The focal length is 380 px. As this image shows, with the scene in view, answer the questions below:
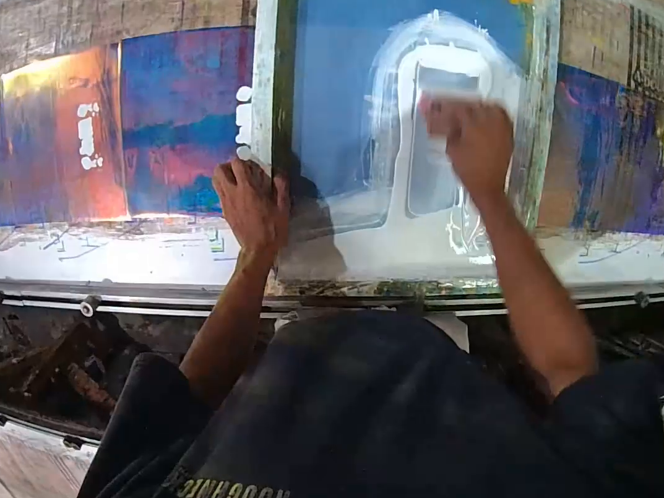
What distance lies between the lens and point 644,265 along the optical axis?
65.9 centimetres

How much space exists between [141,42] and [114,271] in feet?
1.315

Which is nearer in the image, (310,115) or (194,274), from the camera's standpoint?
(310,115)

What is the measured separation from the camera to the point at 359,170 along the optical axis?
22.60 inches

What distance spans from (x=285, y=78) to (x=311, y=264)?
29.5 centimetres

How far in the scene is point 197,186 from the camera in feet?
1.905

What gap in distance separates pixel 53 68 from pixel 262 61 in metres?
0.395

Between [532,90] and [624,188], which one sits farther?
[624,188]

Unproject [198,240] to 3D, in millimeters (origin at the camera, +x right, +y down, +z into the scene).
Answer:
(-224, -15, 609)

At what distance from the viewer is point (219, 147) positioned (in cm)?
55.9

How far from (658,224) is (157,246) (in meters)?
1.037

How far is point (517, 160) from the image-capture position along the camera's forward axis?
0.565 metres

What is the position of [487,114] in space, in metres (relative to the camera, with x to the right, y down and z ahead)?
(0.200, -0.176, 0.445)

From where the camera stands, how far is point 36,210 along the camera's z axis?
22.10 inches

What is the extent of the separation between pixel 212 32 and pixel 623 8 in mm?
735

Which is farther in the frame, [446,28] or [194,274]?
[194,274]

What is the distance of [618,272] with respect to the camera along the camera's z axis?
664 mm

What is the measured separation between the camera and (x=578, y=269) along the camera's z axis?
655 millimetres

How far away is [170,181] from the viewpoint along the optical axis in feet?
1.874

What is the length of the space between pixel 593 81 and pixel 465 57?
0.273 metres

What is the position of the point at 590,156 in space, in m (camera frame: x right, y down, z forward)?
(0.486, -0.180, 0.585)
